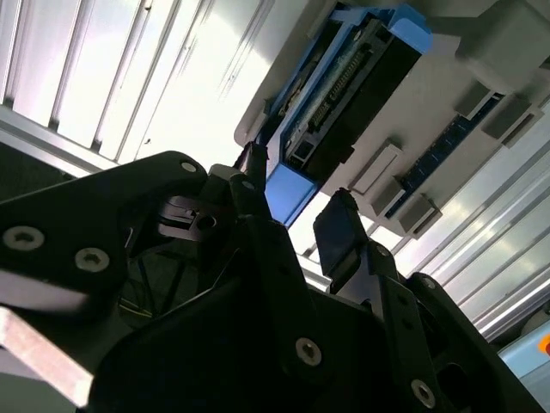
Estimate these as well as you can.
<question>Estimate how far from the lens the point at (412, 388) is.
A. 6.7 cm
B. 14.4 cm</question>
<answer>A</answer>
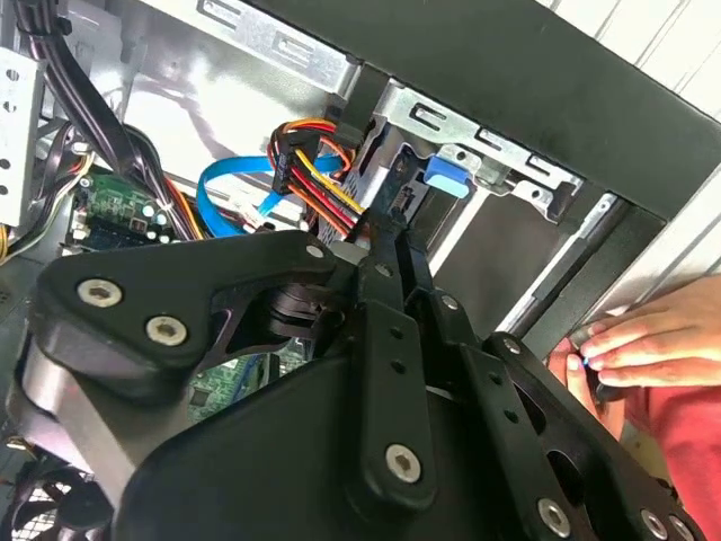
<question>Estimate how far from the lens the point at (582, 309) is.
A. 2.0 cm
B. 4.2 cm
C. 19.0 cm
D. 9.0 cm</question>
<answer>C</answer>
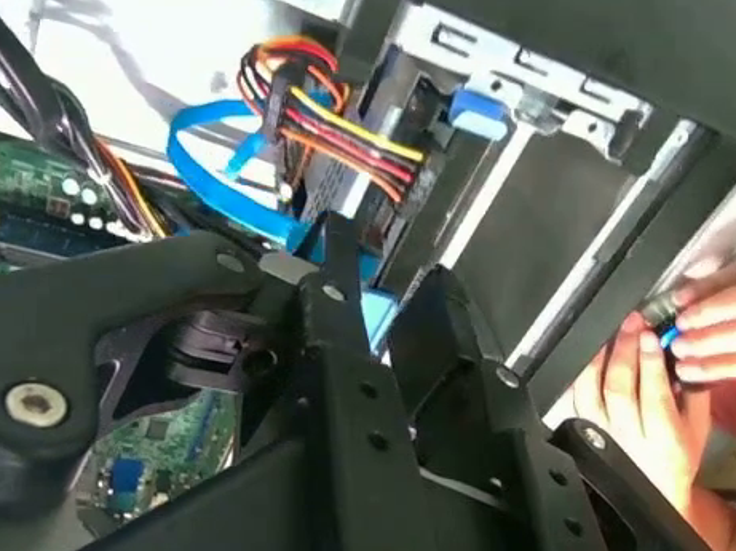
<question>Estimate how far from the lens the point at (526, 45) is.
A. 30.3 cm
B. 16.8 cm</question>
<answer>B</answer>
